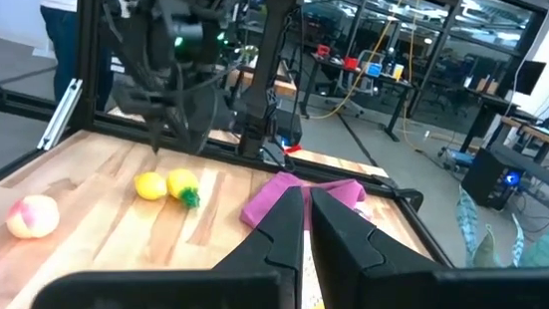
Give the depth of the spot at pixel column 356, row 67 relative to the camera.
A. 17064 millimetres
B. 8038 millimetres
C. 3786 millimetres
C
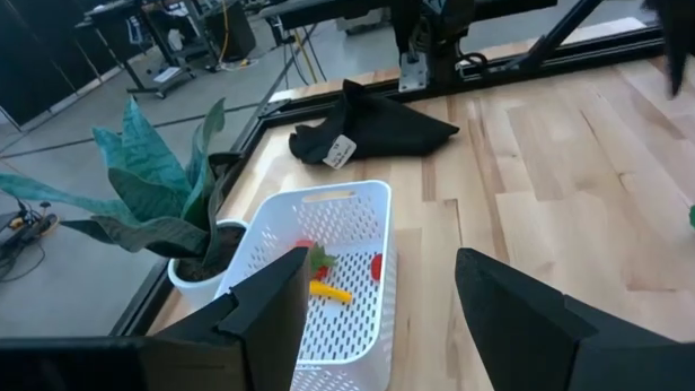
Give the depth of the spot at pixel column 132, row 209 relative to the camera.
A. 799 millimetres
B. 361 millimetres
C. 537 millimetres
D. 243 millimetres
B
